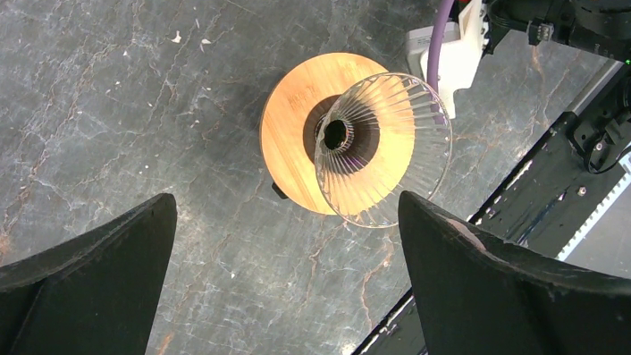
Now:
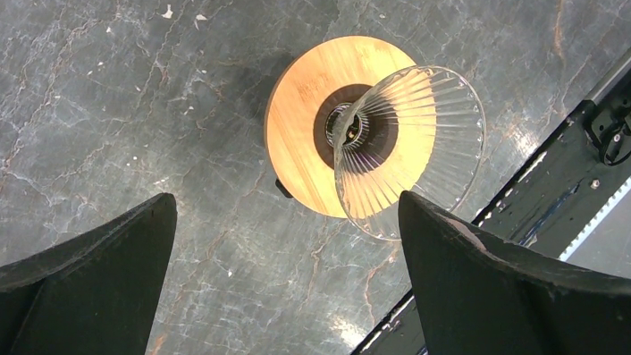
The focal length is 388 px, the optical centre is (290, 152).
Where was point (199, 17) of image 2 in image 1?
[204, 41]
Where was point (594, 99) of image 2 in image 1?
[575, 111]
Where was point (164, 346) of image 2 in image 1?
[171, 345]
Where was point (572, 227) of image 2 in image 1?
[562, 233]
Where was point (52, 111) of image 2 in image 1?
[74, 125]
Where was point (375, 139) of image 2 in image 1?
[360, 143]
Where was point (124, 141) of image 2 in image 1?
[137, 151]
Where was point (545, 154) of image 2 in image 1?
[531, 162]
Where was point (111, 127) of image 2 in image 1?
[125, 139]
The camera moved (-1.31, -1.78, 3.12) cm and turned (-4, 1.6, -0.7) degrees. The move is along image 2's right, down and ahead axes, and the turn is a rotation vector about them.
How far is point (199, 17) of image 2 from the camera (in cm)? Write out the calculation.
Match in image 1: (204, 41)
Lens distortion: small
Without the rotation = (204, 41) rotated by (4, -1.6, 0.7) degrees = (192, 9)
Parallax in y = 9 − 17 = -8 px, too small to triangulate
Depth by eye ≈ 30.7 cm
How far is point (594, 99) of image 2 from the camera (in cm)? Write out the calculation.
Match in image 1: (575, 111)
Lens distortion: small
Without the rotation = (575, 111) rotated by (4, -1.6, 0.7) degrees = (562, 88)
Parallax in x = 562 − 594 = -32 px
Pixels from centre = 562 − 290 = 272 px
Depth = (focal length × move right − pixels from centre × move ahead) ÷ parallax = (388 × (-1.31) − 272 × 3.12) ÷ (-32) = (-508.28 − 848.64) ÷ (-32) = -1356.92 ÷ (-32) = 42.4 cm
